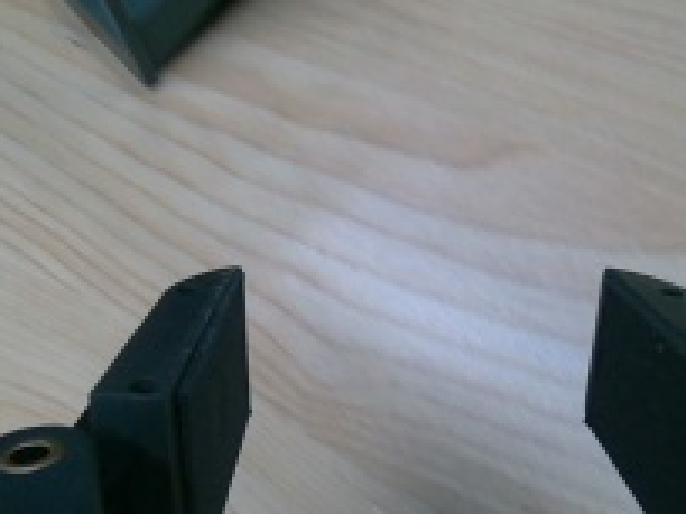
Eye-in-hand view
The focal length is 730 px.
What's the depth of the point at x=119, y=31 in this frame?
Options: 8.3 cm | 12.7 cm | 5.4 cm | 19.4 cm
19.4 cm
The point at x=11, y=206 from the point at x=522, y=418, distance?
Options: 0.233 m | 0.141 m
0.141 m
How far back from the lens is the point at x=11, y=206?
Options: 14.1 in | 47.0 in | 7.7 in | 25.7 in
7.7 in
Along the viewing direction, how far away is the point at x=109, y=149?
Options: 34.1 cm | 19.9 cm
19.9 cm
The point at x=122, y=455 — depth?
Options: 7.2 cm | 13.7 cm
7.2 cm
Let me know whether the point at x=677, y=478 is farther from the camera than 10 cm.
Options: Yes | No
No
